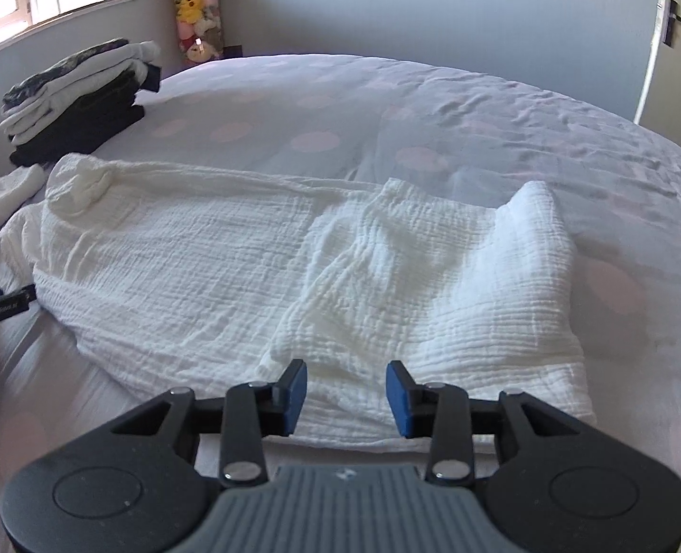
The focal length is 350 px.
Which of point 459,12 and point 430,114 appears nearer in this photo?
point 430,114

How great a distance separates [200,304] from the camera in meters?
0.258

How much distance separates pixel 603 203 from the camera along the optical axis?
36.2 cm

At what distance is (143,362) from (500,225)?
31.1 centimetres

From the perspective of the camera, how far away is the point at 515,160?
43.1 centimetres

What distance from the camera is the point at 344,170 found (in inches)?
16.00

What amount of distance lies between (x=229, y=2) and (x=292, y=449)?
2.277 metres

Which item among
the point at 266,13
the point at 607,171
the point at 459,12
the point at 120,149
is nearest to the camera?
the point at 607,171

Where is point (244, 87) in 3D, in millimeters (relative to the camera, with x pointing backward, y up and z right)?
(-693, 427, -219)

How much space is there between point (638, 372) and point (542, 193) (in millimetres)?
183

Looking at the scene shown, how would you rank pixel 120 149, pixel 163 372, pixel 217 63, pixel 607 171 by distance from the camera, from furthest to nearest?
pixel 217 63 > pixel 120 149 > pixel 607 171 > pixel 163 372

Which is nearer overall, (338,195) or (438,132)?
(338,195)

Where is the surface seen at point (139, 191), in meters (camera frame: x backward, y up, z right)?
(-0.356, 0.099, -0.235)

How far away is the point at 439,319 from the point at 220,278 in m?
0.175

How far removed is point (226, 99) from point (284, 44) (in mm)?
1395

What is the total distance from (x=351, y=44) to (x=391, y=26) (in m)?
0.235

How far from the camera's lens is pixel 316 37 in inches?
61.81

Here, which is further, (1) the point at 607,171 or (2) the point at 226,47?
(2) the point at 226,47

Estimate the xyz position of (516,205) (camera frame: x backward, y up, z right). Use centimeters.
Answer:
(-29.5, 6.7, 16.2)

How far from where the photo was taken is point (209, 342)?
0.767 feet

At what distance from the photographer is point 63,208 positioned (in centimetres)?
31.1

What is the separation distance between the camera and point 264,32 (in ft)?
5.378

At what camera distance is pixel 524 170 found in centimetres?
41.2
